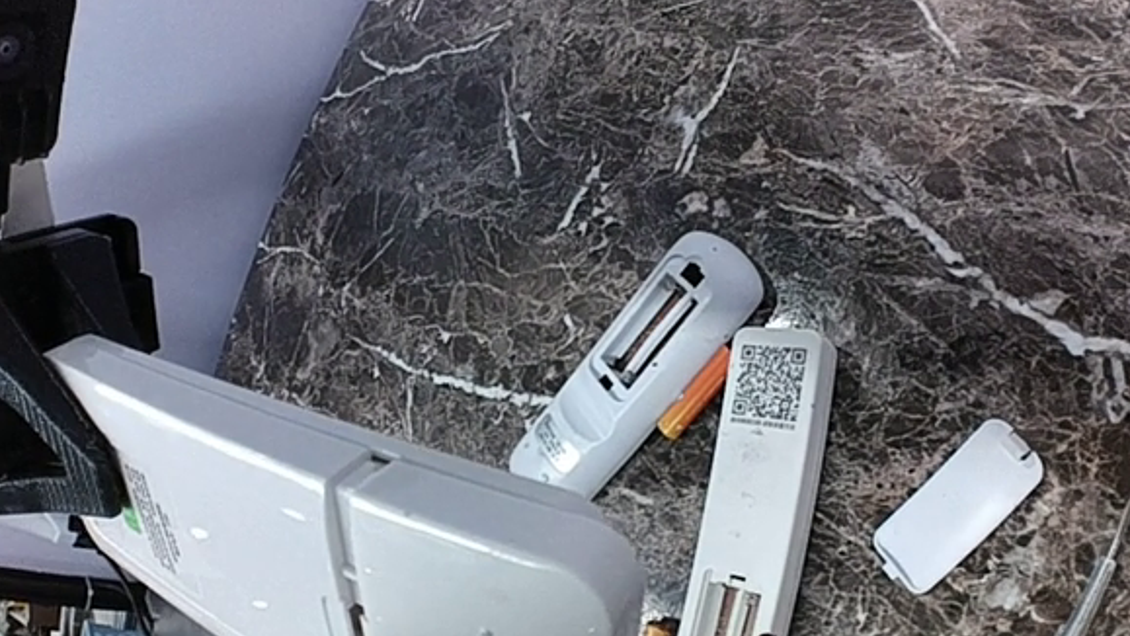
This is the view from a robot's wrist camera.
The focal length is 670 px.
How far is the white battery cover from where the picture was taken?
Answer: 18 centimetres.
